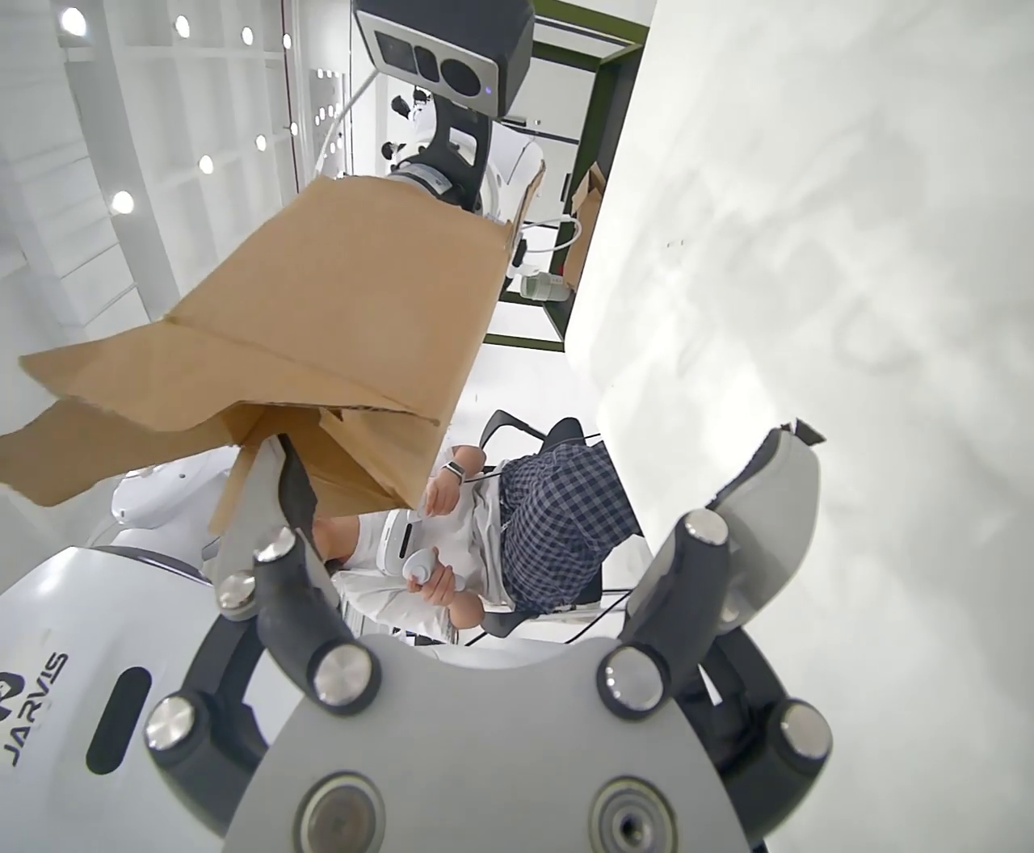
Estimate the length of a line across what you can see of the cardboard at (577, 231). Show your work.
True span ≈ 30.3 cm
Edge pixels: (564, 280), (597, 164)
Apparent span = √((597 - 564)² + (280 - 164)²) = 121 px
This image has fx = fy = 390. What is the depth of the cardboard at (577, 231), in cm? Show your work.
Distance from the camera = focal length · true span / apparent span = 390 · 30.3 / 121 = 97.7 cm
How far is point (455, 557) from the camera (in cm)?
85.2
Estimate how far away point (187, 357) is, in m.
0.093
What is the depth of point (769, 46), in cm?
24.7
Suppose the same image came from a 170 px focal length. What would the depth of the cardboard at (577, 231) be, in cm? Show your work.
Distance from the camera = focal length · true span / apparent span = 170 · 30.3 / 121 = 42.6 cm
